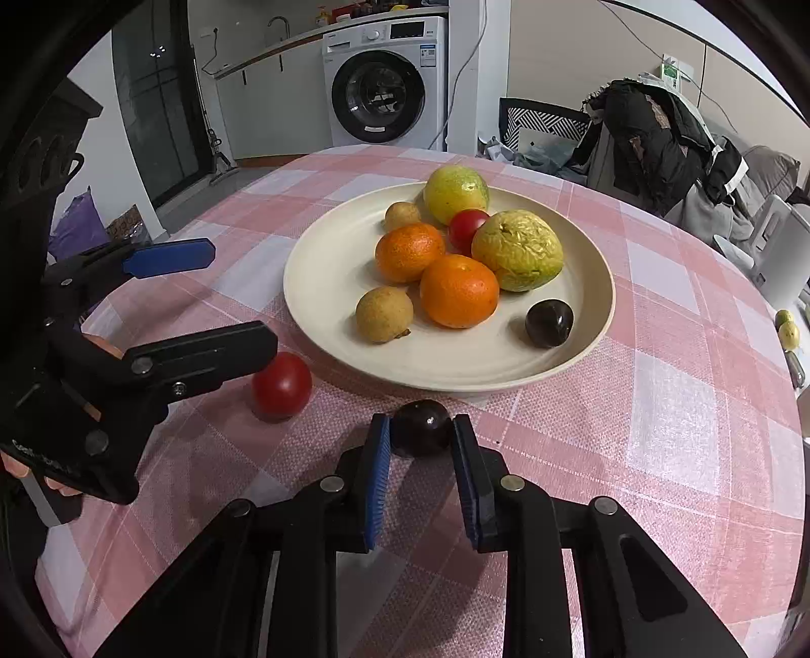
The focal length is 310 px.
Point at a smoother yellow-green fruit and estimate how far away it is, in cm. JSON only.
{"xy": [456, 194], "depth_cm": 17.9}
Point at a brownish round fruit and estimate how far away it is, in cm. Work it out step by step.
Pixel: (383, 314)
Opposite edges: (356, 322), (412, 306)
Apparent span = sqrt((412 - 356)**2 + (322 - 306)**2) = 58 px
Physical span ~ 2.6 cm
Distance from the camera = focal length * physical span / apparent span = 310 * 2.6 / 58 = 13.9 cm
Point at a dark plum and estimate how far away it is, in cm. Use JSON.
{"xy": [421, 428], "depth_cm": 10.7}
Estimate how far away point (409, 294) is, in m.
0.16
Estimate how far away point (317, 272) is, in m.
0.17
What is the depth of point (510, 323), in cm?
15.2
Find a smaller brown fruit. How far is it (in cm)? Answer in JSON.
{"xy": [403, 215], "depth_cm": 18.4}
